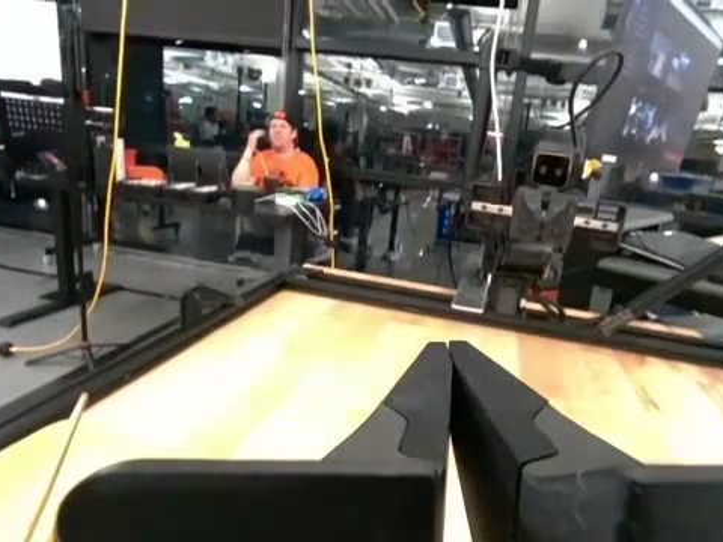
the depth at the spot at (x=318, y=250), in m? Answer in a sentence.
In camera coordinates, the spot at (x=318, y=250) has a depth of 2.66 metres.
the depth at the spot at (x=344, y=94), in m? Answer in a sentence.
In camera coordinates, the spot at (x=344, y=94) has a depth of 3.65 metres.
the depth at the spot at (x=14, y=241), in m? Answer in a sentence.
In camera coordinates, the spot at (x=14, y=241) has a depth of 4.40 metres.
